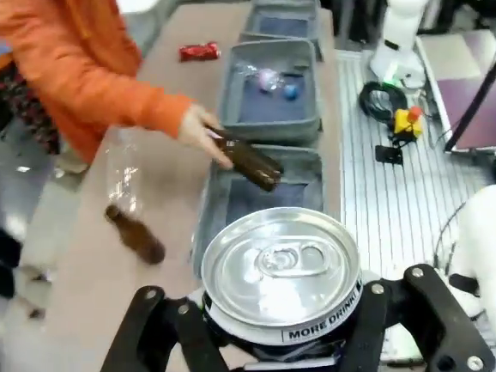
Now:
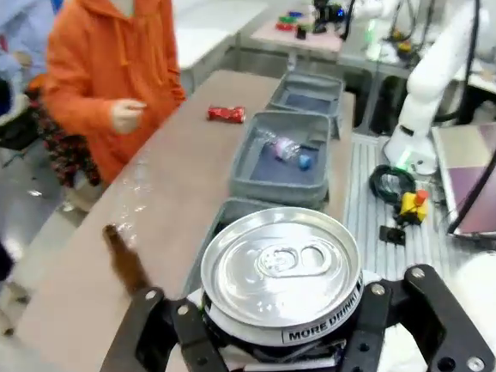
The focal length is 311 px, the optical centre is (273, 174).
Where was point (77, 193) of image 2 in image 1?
[65, 158]
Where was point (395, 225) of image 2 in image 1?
[390, 144]
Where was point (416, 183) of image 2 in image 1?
[407, 98]
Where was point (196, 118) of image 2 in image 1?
[168, 61]
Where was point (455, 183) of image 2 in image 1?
[446, 98]
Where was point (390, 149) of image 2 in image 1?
[375, 65]
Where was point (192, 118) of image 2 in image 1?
[164, 62]
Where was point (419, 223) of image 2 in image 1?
[414, 140]
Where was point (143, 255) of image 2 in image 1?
[147, 219]
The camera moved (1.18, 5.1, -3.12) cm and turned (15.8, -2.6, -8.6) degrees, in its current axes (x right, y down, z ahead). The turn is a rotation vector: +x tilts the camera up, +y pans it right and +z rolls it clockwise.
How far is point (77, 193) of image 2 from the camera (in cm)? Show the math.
Match in image 1: (65, 158)
Lens distortion: too large to triangulate
Estimated depth ≈ 168.0 cm
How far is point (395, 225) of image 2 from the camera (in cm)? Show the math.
Match in image 1: (390, 144)
Lens distortion: too large to triangulate
Estimated depth ≈ 88.3 cm
